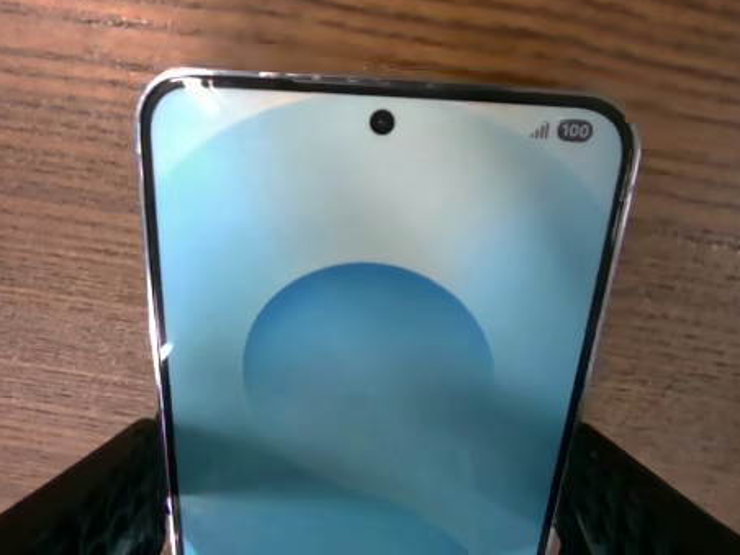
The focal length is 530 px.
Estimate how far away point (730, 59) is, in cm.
7.6
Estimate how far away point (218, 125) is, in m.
0.071
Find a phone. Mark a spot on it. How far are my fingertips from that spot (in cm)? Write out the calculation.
Where the fingertips would meet: pixel (358, 450), depth ~ 9.5 cm
Phone: pixel (383, 213), depth ~ 7.4 cm
Ahead = object depth - fingertip depth = 7.4 - 9.5 = -2.1 cm
Right of the fingertips ~ 0.4 cm
Down from the fingertips ~ -4.0 cm
Total distance = sqrt(ahead**2 + right**2 + down**2) = sqrt((-2.1)**2 + 0.4**2 + (-4.0)**2) = 4.5 cm
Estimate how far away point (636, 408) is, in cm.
9.5
